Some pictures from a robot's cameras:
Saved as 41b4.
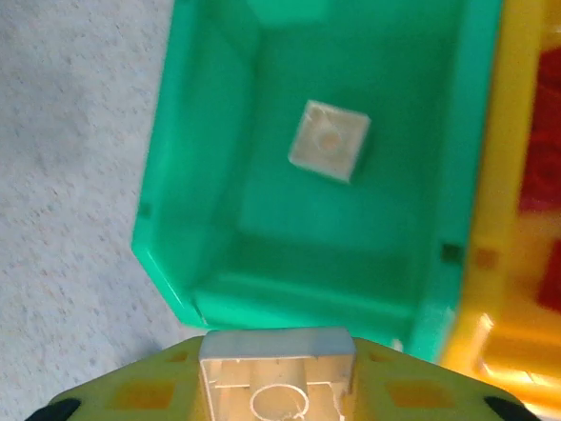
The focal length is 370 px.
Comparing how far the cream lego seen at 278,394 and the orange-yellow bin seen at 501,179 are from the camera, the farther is the orange-yellow bin.
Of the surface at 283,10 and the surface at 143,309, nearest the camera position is the surface at 283,10.
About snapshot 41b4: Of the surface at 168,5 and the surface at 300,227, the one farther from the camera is the surface at 168,5.
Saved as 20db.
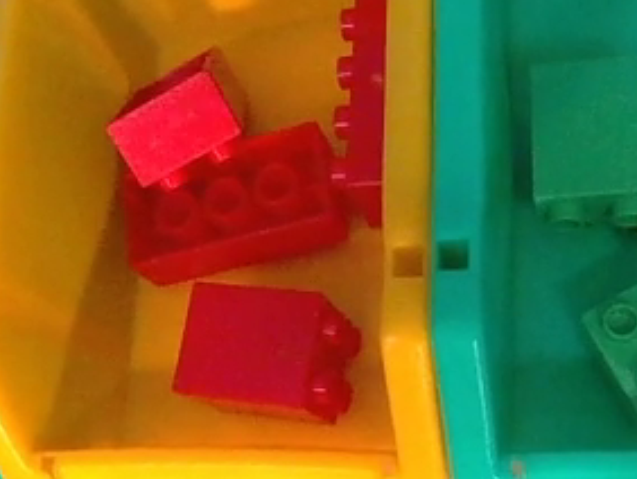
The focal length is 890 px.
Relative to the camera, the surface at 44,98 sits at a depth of 9.8 inches.
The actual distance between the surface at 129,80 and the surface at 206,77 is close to 2.5 inches.
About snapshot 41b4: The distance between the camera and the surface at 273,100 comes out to 8.6 inches.
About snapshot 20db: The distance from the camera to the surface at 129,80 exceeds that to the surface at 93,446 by 1.5 inches.
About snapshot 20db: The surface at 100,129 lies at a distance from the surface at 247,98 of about 1.9 inches.
